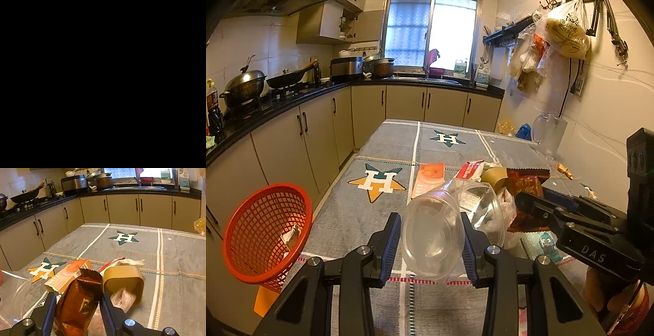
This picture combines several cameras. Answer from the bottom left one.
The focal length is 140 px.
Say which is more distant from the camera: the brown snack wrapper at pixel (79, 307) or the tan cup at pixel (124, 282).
tan cup
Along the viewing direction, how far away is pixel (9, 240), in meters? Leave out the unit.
0.815
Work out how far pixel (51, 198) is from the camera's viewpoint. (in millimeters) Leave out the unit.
1550
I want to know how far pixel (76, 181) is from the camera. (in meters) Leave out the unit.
1.511
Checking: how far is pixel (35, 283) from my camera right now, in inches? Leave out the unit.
11.2
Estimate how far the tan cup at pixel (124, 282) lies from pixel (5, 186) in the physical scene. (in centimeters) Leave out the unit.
163.9
